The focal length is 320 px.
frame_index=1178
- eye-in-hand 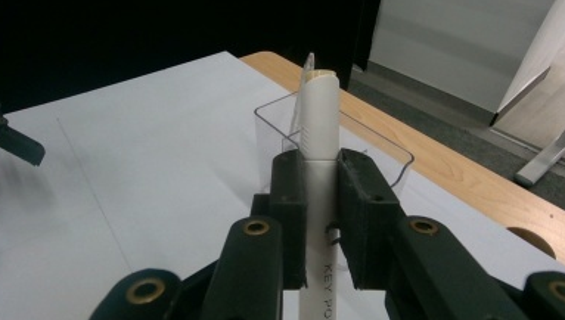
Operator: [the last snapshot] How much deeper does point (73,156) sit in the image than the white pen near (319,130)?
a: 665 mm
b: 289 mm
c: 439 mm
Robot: b
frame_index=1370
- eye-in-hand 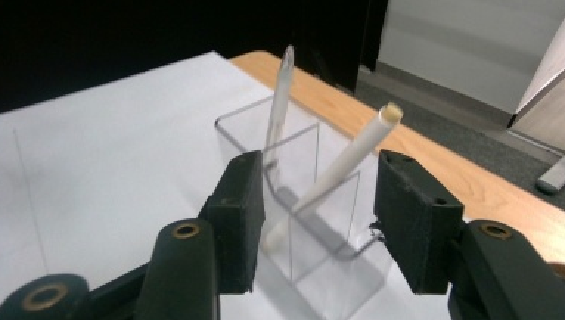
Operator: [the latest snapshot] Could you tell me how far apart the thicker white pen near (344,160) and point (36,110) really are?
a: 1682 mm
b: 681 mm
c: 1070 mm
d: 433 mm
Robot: d
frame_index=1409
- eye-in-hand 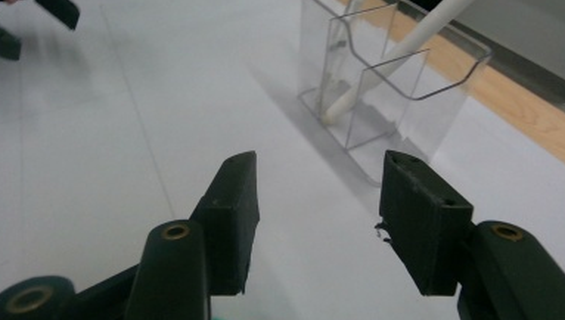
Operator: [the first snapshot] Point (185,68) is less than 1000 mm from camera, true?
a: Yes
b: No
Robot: a
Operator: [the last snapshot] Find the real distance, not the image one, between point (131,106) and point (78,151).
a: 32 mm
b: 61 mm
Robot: b
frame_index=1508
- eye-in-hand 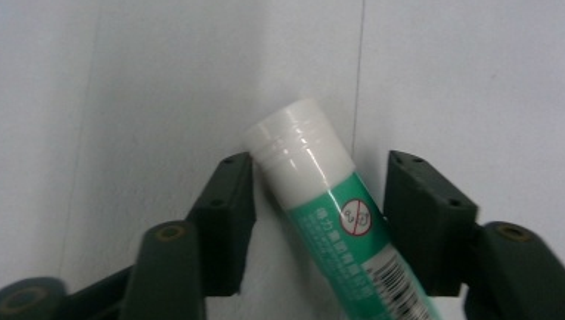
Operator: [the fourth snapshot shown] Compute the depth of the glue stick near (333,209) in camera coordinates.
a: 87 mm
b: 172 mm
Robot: a
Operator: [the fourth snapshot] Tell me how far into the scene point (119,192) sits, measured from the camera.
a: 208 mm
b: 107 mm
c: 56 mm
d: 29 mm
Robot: b
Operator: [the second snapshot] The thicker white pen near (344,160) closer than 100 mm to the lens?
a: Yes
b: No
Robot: b
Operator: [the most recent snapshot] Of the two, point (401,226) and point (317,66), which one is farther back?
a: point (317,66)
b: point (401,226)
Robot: a
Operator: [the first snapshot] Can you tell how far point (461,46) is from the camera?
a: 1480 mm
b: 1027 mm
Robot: a
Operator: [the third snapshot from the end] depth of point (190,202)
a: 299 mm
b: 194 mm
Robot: a
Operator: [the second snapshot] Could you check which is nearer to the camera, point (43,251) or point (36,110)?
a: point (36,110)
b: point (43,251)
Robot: b
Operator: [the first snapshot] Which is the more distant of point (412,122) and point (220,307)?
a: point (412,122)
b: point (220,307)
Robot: a
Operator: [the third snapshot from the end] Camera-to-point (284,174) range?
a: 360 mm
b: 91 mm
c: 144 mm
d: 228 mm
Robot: d
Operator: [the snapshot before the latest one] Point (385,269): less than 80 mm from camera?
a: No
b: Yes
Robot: a
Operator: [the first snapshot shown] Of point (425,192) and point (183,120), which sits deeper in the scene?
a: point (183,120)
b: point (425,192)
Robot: a
